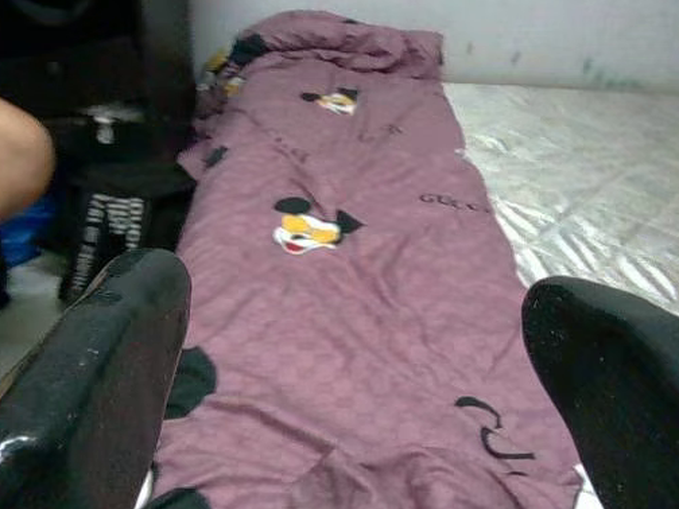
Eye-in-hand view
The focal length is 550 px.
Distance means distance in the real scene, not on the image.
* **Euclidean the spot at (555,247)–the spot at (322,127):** 46.3 cm
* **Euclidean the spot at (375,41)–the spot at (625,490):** 127.2 cm
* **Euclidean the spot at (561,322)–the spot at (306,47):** 125.6 cm
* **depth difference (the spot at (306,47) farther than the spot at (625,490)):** 117.0 cm
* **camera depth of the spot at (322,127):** 100.0 cm
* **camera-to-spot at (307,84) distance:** 116.4 cm
